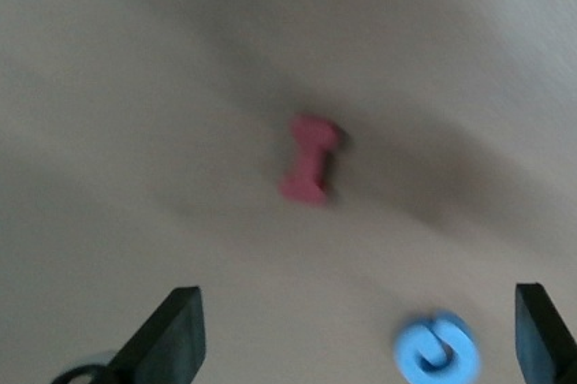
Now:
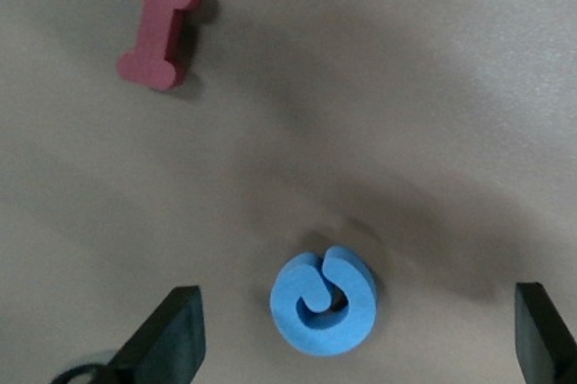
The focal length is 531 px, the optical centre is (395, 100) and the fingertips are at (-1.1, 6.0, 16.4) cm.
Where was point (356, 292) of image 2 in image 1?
[461, 346]
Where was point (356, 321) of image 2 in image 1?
[463, 369]
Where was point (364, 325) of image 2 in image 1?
[470, 372]
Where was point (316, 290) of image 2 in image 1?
[430, 346]
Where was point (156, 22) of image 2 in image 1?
[309, 159]
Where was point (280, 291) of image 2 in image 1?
[402, 346]
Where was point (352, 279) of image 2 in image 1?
[455, 335]
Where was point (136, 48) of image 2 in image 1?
[295, 178]
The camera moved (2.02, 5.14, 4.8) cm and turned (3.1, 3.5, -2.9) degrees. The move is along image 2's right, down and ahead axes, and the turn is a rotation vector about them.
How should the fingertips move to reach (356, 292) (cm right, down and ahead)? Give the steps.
Match in image 1: (461, 346)
Lens distortion: small
Without the rotation = (461, 346) rotated by (-3.1, -3.5, 2.9) degrees = (416, 383)
Parallax in y = 383 - 292 = 91 px
Pixels from centre = 383 - 100 = 283 px
Depth = (focal length × move down - pixels from centre × move ahead) / parallax = (531 × 5.14 - 283 × 4.8) / 91 = (2729.34 - 1358.4) / 91 = 1370.94 / 91 = 15.1 cm
Right of the camera = (x - centre x) × depth / focal length = (356 - 395) × 15.1 / 531 = -1.1 cm
Down from the camera = (y - centre y) × depth / focal length = (292 - 100) × 15.1 / 531 = 5.5 cm
Offset = (right, down, depth) - fingertips = (-1.1, 5.5, 15.1) - (-1.1, 6.0, 16.4) = (0.0, -0.5, -1.3) cm
Would closing now pinch that exact spot? yes
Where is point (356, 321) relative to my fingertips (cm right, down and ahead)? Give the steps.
Match in image 1: (463, 369)
Lens distortion: small
Without the rotation = (463, 369) rotated by (-3.1, -3.5, 2.9) degrees = (417, 407)
Parallax in y = 407 - 321 = 86 px
Pixels from centre = 407 - 100 = 307 px
Depth = (focal length × move down - pixels from centre × move ahead) / parallax = (531 × 5.14 - 307 × 4.8) / 86 = (2729.34 - 1473.6) / 86 = 1255.74 / 86 = 14.6 cm
Right of the camera = (x - centre x) × depth / focal length = (356 - 395) × 14.6 / 531 = -1.1 cm
Down from the camera = (y - centre y) × depth / focal length = (321 - 100) × 14.6 / 531 = 6.1 cm
Offset = (right, down, depth) - fingertips = (-1.1, 6.1, 14.6) - (-1.1, 6.0, 16.4) = (0.0, 0.1, -1.8) cm
Would closing now pinch that exact spot? yes
